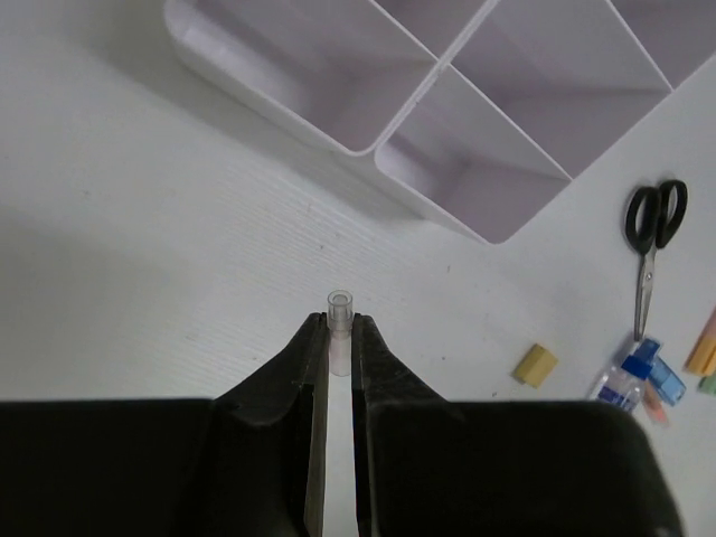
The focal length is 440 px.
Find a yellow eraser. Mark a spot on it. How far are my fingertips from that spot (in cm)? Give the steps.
Where the fingertips would meet: pixel (344, 322), depth ~ 14.9 cm
Yellow eraser: pixel (538, 364), depth ~ 36.7 cm
Forward = object depth - fingertip depth = 36.7 - 14.9 = 21.8 cm
Right of the fingertips ~ 15.5 cm
Down from the fingertips ~ 5.9 cm
Distance = sqrt(forward**2 + right**2 + down**2) = sqrt(21.8**2 + 15.5**2 + 5.9**2) = 27.4 cm
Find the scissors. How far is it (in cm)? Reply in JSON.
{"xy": [650, 237], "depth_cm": 37.7}
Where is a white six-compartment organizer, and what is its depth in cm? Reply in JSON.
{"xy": [471, 106], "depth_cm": 20.4}
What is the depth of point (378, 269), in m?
0.297
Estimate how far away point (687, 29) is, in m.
0.195
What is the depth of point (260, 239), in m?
0.262
